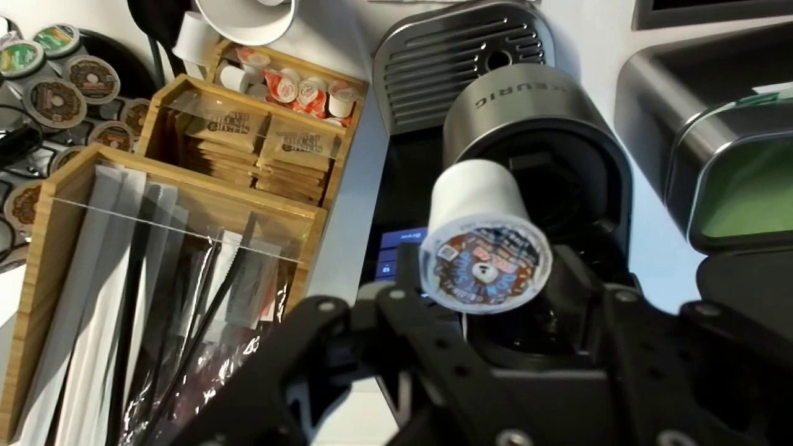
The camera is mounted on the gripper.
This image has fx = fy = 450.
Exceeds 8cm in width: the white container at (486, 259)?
nope
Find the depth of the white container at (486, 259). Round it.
about 0.16m
